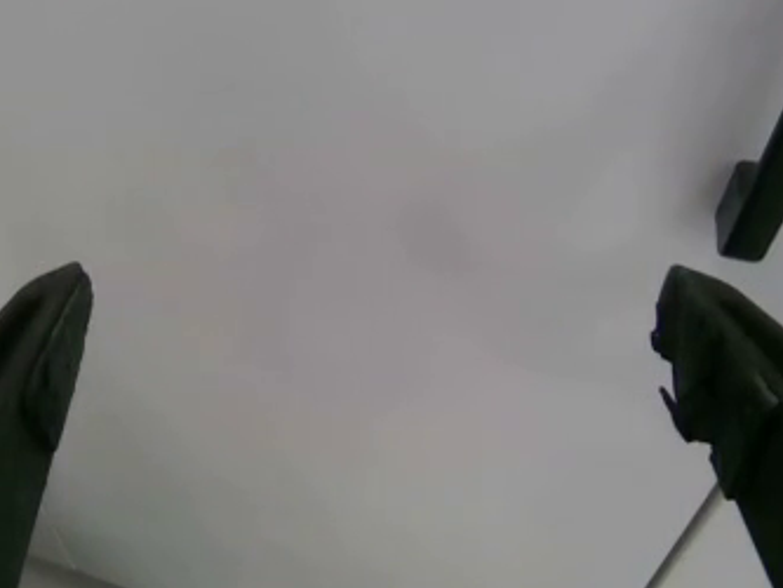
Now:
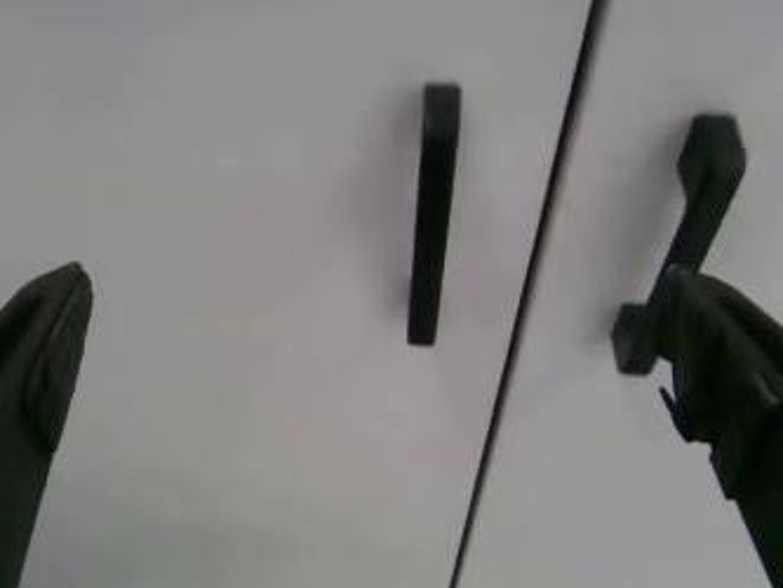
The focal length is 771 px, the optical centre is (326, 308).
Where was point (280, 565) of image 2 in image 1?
[420, 541]
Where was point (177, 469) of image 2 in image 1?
[332, 400]
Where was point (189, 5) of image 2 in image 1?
out of view
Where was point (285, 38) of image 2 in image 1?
out of view
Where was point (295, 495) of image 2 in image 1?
[466, 452]
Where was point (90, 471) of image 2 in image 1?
[229, 391]
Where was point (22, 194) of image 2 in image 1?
[246, 1]
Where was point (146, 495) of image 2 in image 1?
[286, 430]
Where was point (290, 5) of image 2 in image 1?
out of view
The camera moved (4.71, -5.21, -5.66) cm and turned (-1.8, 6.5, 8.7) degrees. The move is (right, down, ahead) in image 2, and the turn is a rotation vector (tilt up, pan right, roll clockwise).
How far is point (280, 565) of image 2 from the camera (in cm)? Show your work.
Same point in image 1: (420, 541)
Lens distortion: small
Corrected for the turn = (420, 541) rotated by (1.8, -6.5, -8.7) degrees = (364, 503)
Parallax in x = 364 - 280 = 84 px
Pixels from centre = 364 - 326 = 38 px
Depth = (focal length · move right - pixels from centre · move ahead) / parallax = (771 · 4.71 - 38 · (-5.66)) / 84 = (3631.41 - (-215.08)) / 84 = 3846.49 / 84 = 45.8 cm
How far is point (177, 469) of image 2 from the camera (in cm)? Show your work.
Same point in image 1: (332, 400)
Lens distortion: small
Corrected for the turn = (332, 400) rotated by (1.8, -6.5, -8.7) degrees = (257, 381)
Parallax in y = 381 - 469 = -88 px
Pixels from centre = 381 - 308 = 73 px
Depth = (focal length · move down - pixels from centre · move ahead) / parallax = (771 · (-5.21) - 73 · (-5.66)) / (-88) = (-4016.91 - (-413.18)) / (-88) = -3603.73 / (-88) = 41.0 cm
